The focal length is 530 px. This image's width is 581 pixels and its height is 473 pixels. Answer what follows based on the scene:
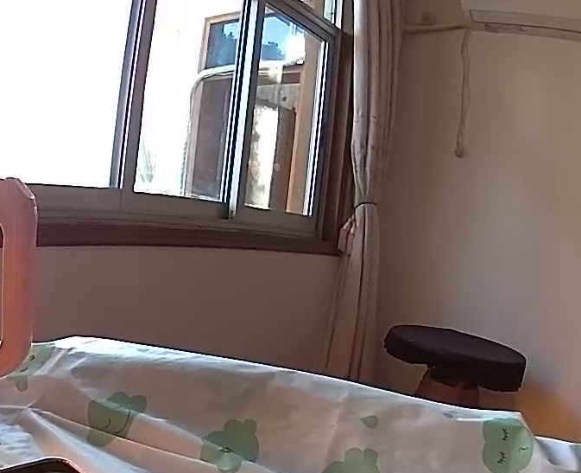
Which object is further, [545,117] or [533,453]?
[545,117]

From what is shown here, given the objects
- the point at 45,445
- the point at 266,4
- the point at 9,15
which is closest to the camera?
the point at 45,445

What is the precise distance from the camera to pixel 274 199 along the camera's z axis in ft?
7.280

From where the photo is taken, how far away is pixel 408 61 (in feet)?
8.797

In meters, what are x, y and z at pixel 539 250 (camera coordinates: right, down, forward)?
(1.142, -0.005, 2.272)

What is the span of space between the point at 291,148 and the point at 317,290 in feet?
2.077

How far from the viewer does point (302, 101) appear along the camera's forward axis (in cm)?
236.1

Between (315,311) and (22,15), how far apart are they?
1665 mm

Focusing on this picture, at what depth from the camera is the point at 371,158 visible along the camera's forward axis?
7.785 ft

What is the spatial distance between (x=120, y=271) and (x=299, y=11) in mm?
1410

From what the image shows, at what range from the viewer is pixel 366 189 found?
2401 mm

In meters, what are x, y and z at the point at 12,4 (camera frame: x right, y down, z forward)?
(-0.675, -0.669, 1.179)

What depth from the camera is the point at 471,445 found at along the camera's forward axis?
1.177 ft

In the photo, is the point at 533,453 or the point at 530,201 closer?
the point at 533,453

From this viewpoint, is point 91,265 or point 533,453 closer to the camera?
point 533,453

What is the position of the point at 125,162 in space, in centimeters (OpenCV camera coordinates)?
(-46.7, -23.1, 150.0)

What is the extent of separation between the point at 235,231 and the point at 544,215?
1430 millimetres

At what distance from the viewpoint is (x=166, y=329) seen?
1592 millimetres

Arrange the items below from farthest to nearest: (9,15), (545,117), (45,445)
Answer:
(545,117)
(9,15)
(45,445)

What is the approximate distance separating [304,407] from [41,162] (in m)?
1.195

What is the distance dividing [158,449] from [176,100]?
153.7cm

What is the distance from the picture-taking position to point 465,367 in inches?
75.47

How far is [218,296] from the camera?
70.71 inches
